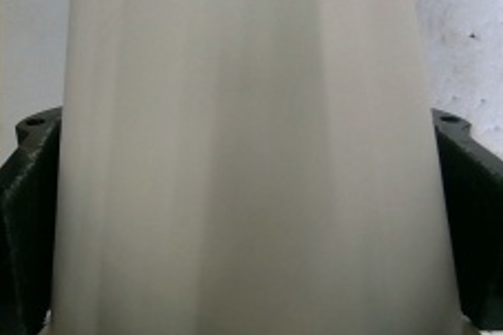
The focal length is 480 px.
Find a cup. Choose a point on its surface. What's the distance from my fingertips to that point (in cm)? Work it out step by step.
Where the fingertips would meet: pixel (236, 190), depth ≈ 11.2 cm
Cup: pixel (243, 153), depth ≈ 6.7 cm
Ahead = object depth − fingertip depth = 6.7 − 11.2 = -4.5 cm
Right of the fingertips ≈ -0.2 cm
Down from the fingertips ≈ -0.8 cm
Straight-line distance = √(ahead² + right² + down²) = √((-4.5)² + (-0.2)² + (-0.8)²) = 4.6 cm
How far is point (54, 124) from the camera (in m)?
0.096
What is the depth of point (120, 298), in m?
0.069
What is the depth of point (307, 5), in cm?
7.2
